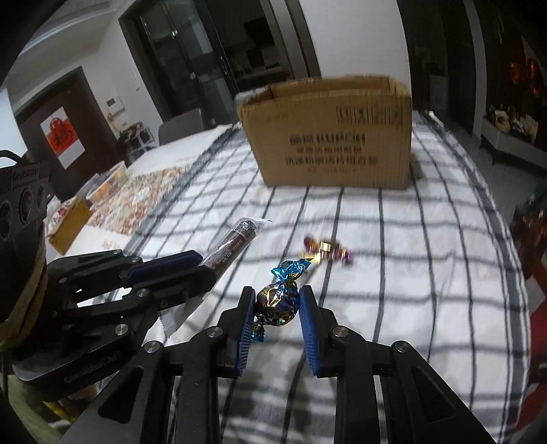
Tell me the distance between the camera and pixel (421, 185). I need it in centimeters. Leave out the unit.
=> 26.7
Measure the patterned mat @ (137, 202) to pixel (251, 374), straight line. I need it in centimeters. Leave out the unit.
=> 58.7
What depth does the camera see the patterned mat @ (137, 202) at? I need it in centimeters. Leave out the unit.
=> 53.3
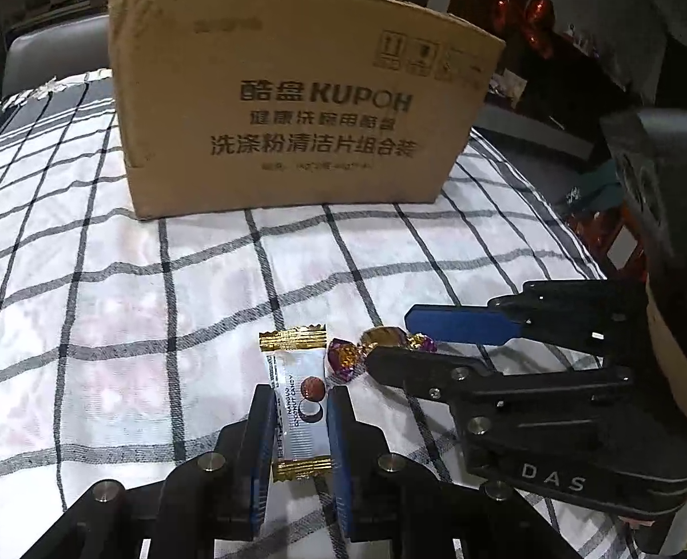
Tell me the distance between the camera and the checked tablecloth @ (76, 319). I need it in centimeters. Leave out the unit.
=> 14.7
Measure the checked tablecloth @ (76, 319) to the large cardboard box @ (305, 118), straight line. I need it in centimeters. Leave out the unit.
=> 16.9
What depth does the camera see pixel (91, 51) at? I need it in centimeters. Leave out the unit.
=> 40.5
